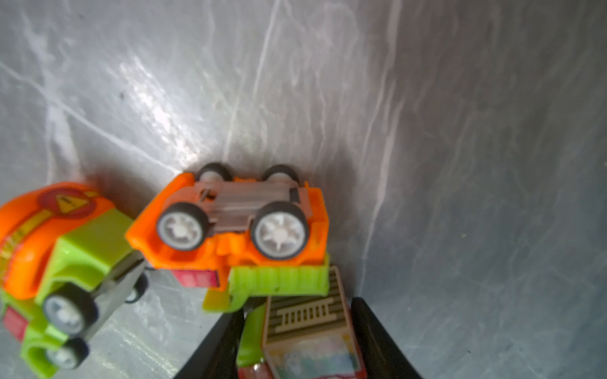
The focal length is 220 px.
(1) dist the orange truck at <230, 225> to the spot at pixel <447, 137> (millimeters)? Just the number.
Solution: 73
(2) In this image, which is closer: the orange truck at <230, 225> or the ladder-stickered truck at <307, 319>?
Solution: orange truck
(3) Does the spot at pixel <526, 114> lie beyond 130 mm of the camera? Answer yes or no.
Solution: No.
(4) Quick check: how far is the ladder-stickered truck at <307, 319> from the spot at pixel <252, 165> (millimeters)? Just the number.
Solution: 52
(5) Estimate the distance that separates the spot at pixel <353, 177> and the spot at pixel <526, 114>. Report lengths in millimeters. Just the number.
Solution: 58
